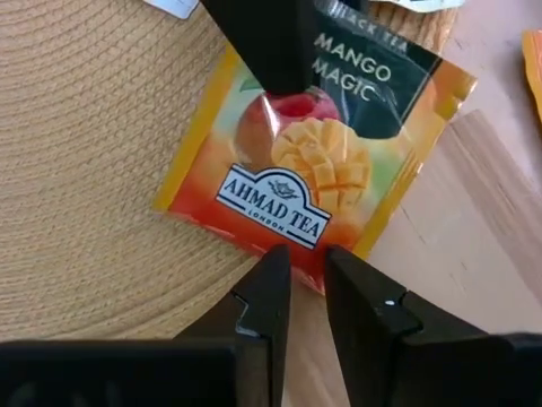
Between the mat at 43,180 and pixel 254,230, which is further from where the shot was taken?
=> mat at 43,180
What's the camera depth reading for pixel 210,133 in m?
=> 0.105
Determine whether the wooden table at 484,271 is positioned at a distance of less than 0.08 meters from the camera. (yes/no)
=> no
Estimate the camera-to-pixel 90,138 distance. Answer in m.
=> 0.130
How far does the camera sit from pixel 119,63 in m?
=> 0.135
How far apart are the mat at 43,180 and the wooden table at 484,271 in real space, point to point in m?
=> 0.150
